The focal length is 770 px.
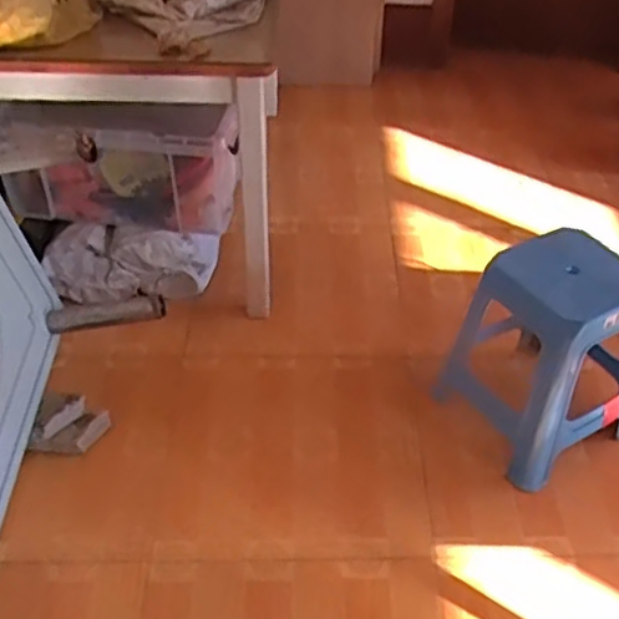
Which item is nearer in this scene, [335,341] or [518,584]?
[518,584]

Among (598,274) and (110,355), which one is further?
(110,355)

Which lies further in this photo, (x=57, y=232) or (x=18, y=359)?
(x=57, y=232)

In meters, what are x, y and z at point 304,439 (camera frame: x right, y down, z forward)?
(-0.011, 0.303, 1.784)

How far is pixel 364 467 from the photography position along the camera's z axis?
1718mm

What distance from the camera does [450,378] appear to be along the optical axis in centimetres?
183.4

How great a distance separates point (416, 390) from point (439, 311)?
353 mm

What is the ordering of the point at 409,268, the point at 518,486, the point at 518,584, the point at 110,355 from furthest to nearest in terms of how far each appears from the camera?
the point at 409,268
the point at 110,355
the point at 518,486
the point at 518,584

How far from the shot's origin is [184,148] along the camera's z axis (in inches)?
73.32

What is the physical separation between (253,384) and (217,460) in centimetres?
22.6

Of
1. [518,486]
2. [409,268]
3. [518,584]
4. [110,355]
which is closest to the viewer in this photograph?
[518,584]

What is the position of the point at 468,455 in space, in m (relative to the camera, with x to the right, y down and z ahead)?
(0.363, 0.332, 1.721)

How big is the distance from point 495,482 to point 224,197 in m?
0.99

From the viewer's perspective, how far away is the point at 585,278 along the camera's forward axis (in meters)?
1.54

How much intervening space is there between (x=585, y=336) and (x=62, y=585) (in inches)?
44.72

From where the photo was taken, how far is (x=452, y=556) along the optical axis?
1570 millimetres

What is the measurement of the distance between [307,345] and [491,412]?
0.51 metres

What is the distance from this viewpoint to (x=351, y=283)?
2138 millimetres

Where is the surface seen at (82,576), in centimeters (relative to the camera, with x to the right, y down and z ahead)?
(-44.7, 52.8, 152.6)

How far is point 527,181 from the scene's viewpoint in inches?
96.07

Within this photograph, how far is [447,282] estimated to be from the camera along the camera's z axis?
221.5 centimetres

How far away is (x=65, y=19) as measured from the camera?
1.61m

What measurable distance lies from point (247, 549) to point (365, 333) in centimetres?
66.7
